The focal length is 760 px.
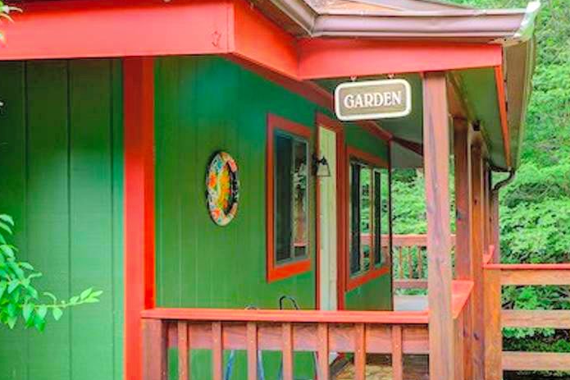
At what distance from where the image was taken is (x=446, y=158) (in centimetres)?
293

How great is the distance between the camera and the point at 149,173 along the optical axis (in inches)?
127

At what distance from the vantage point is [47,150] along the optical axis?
3337mm

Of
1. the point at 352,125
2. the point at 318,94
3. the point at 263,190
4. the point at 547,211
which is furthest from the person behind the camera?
the point at 547,211

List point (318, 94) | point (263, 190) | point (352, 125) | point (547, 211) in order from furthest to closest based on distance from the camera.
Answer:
point (547, 211)
point (352, 125)
point (318, 94)
point (263, 190)

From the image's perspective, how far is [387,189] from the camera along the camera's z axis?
9.59m

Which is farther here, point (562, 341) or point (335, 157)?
point (562, 341)

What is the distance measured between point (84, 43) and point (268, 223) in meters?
2.51

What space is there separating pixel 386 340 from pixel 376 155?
5874mm

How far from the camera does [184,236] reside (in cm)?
367

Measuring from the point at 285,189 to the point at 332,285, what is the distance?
160 cm

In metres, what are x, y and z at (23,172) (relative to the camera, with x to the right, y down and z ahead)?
(-1.11, -0.07, 3.36)

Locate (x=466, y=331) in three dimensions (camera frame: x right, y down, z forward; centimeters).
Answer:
(107, 83, 437)

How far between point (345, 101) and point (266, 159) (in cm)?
200

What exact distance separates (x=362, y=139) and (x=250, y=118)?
3412 millimetres

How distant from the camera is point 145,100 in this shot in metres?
3.25

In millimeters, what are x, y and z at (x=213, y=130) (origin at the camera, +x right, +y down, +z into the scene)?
(-376, -315, 4109)

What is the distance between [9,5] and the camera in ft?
8.88

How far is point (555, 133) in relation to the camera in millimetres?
11536

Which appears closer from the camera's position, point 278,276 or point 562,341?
point 278,276

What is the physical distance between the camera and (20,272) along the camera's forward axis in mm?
2734

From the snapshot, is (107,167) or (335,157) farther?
(335,157)

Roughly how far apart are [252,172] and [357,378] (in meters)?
2.00
